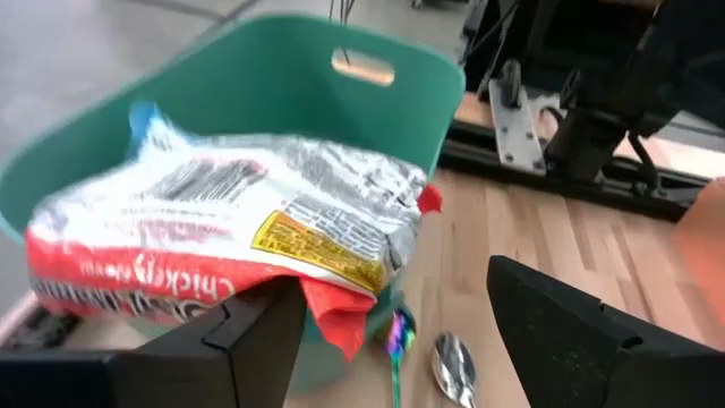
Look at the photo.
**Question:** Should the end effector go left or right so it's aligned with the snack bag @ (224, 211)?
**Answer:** left

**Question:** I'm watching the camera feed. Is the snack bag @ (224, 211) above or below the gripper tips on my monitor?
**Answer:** above

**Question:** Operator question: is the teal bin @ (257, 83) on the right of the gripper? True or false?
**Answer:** false

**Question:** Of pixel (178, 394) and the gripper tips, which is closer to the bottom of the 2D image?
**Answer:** pixel (178, 394)

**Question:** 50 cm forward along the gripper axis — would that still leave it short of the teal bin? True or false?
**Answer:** false

